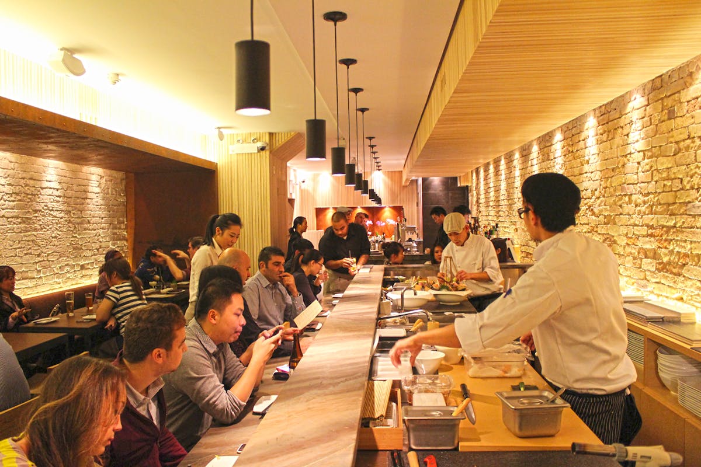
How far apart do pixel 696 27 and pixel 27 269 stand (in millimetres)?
7121

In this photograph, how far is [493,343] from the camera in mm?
1982

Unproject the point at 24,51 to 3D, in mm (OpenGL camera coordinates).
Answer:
(-3167, 1769, -5246)

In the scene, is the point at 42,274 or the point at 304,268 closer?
the point at 304,268

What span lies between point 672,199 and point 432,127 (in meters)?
2.72

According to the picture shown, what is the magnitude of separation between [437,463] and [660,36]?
104 inches

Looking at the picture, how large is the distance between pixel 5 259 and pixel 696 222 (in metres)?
6.89

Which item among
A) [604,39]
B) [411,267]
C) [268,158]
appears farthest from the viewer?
[268,158]

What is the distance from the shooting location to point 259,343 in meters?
2.59

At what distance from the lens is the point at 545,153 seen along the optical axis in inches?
267

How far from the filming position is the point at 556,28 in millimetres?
2814

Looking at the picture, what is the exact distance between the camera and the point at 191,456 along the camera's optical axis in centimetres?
198

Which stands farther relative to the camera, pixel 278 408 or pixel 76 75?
pixel 76 75

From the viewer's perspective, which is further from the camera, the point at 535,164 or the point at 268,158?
the point at 268,158

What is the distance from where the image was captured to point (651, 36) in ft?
9.69

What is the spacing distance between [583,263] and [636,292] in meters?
2.94

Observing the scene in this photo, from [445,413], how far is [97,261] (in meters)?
7.73

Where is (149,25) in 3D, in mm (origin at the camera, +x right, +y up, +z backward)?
(-1702, 1761, -4562)

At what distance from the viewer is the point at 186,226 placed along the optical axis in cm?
983

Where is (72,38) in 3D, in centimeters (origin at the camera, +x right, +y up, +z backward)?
(-253, 178, -491)

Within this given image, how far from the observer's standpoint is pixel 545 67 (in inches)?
140

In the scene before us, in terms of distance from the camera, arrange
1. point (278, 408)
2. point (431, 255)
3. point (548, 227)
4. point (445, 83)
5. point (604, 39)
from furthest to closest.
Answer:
point (431, 255), point (445, 83), point (604, 39), point (548, 227), point (278, 408)

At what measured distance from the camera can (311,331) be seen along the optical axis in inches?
150
